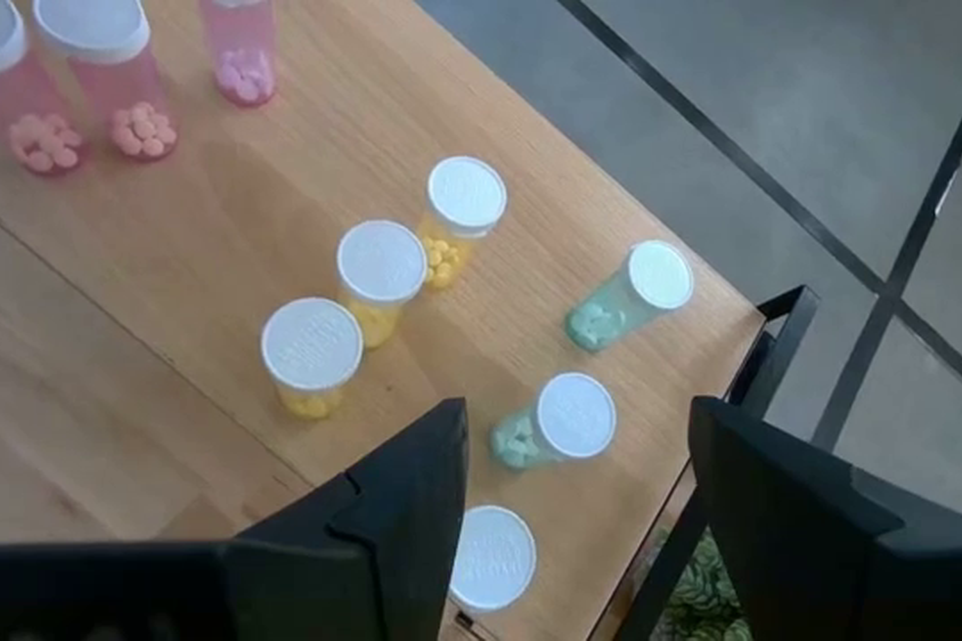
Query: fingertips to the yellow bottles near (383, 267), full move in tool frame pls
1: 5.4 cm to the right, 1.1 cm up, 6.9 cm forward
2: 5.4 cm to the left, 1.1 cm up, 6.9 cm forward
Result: 2
